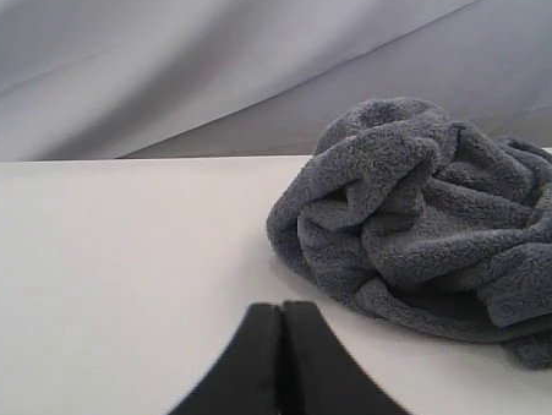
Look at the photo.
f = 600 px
is point (391, 47) behind the towel located at (463, 224) depth-wise

Yes.

Which object, point (358, 265) or point (364, 82), has more distance to the camera?

Point (364, 82).

What's the camera depth reading for point (403, 288)?

~42.3 centimeters.

Measure the straight-line distance from the towel located at (463, 224) to point (534, 93).

~83.0 centimeters.

How far does the camera sit from point (371, 69)?

~110.0 centimeters.

In this picture, how far from the camera is point (534, 93)?

~114.7 centimeters.

What is the Euclidean distance between point (391, 47) and point (371, 69)?

~5.0 centimeters.

Tell me how far into the scene point (60, 333) sits, measured from the camera.

~43.1 centimeters.

